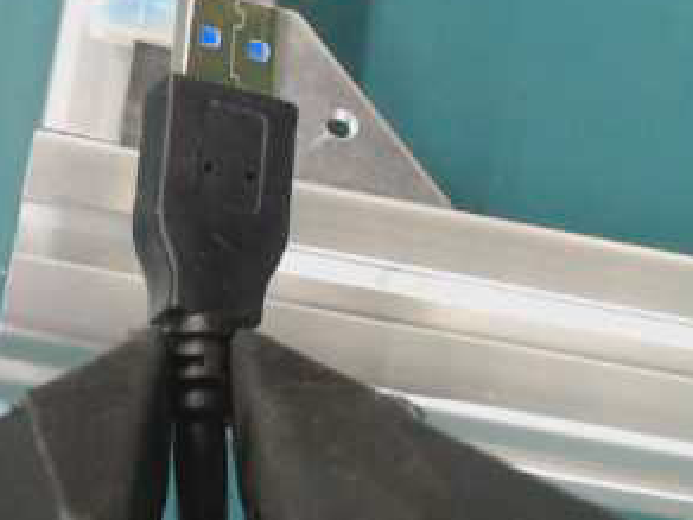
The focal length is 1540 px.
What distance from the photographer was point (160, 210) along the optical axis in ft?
0.53

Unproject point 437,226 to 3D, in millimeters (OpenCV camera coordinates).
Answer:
(13, -5, 216)

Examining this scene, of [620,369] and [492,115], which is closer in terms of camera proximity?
[620,369]

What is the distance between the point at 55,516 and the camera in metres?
0.09

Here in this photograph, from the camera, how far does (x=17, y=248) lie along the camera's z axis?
0.20m

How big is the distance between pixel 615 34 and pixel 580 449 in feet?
0.29

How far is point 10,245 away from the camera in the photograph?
22.8 centimetres

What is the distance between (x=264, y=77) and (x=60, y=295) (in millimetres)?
47

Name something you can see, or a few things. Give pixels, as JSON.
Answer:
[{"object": "wire", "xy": [217, 179]}]

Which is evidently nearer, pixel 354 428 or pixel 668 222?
pixel 354 428

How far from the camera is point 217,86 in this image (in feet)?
0.54

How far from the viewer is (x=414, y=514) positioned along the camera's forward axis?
3.57 inches

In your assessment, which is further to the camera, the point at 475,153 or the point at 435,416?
the point at 475,153

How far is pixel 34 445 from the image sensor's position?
0.348 ft

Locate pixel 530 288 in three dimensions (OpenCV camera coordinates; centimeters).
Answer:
(2.5, 0.4, 21.8)

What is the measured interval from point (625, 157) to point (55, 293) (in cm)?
10.9

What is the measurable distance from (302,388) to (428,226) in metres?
0.09

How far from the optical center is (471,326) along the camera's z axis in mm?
215
